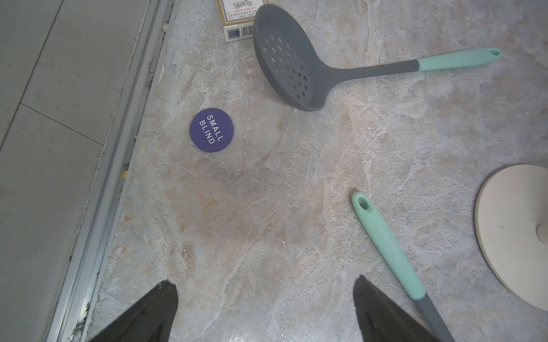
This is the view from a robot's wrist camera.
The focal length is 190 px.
Input: What depth would a depth sensor at the camera report for the purple chip at (211, 130)? I need it in centimeters. Reply in plain English.
Output: About 20.6 cm.
Input: Does the purple chip at (211, 130) appear on the right-hand side relative to the gripper? (Y/N)
Output: N.
